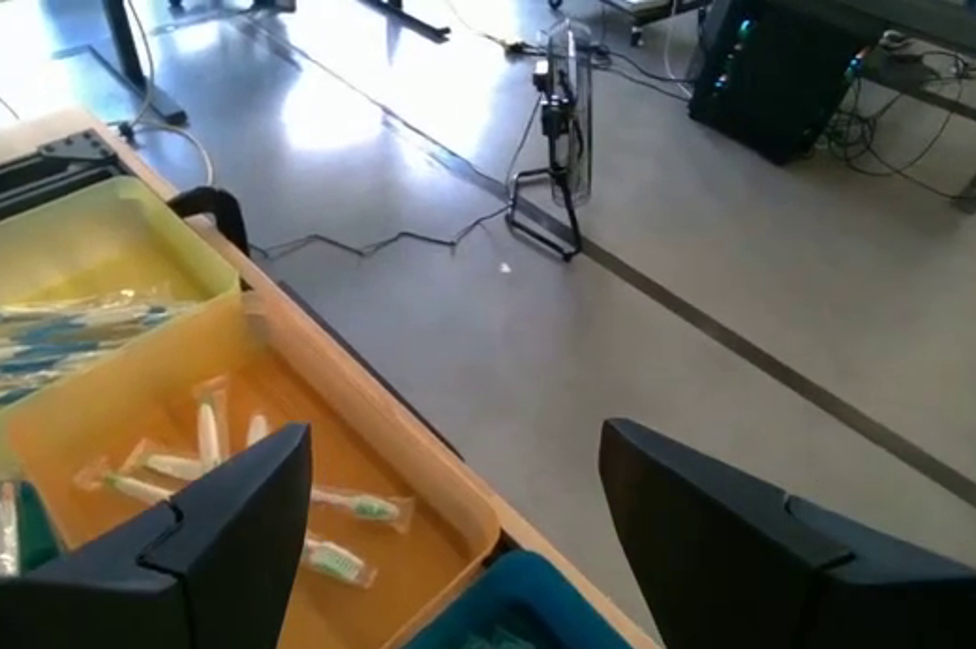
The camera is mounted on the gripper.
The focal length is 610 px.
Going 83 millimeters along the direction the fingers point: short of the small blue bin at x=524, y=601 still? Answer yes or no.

yes

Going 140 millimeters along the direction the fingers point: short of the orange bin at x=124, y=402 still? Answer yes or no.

yes

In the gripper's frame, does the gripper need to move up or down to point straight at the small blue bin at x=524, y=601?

down

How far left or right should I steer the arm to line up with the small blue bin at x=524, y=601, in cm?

right: 5.3 centimeters

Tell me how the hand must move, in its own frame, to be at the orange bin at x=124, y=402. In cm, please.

left: 20.9 centimeters; down: 13.4 centimeters; forward: 28.0 centimeters

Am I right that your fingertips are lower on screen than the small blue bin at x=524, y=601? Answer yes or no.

no

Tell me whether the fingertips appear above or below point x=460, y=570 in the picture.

above

